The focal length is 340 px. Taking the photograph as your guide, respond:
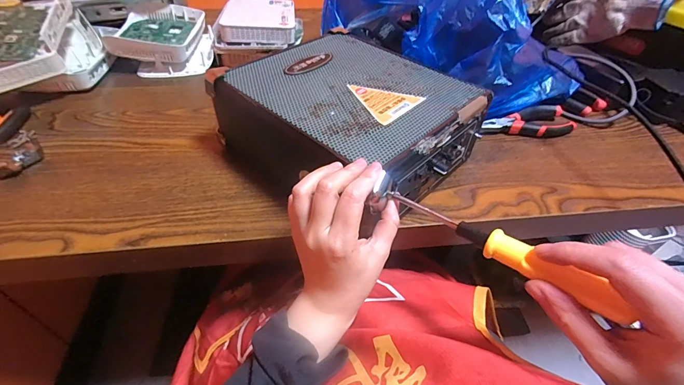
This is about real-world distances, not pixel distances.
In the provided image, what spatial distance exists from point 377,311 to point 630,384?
0.563ft

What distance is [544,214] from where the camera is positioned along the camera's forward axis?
1.222ft

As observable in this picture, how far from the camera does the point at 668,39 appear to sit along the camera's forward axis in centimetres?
52.5

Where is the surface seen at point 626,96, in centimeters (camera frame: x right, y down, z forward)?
(40.7, -13.8, 49.0)

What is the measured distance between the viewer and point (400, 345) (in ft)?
0.80

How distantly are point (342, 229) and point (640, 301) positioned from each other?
16.4cm

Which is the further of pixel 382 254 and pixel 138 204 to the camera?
pixel 138 204

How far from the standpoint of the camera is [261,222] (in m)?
0.35

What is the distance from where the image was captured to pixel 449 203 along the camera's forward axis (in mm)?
379

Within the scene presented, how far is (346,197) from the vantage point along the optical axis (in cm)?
23.8

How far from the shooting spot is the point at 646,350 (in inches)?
6.84

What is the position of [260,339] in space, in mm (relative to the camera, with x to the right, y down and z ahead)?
(-60, 109, 255)

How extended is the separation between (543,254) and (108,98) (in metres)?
0.58

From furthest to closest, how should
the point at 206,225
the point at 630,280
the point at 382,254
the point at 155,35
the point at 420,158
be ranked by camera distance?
the point at 155,35 > the point at 206,225 > the point at 420,158 > the point at 382,254 > the point at 630,280

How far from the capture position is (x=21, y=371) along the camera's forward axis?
704mm

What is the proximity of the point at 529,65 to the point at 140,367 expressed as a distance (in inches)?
45.62

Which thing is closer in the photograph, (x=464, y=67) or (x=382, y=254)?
(x=382, y=254)

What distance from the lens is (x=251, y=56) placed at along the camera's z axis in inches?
22.64

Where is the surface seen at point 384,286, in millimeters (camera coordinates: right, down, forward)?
(43, 95, 345)

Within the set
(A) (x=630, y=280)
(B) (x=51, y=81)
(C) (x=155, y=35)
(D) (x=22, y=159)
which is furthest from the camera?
(C) (x=155, y=35)

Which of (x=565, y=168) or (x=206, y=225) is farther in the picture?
(x=565, y=168)

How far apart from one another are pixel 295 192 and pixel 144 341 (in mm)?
992

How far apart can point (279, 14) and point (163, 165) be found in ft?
1.12
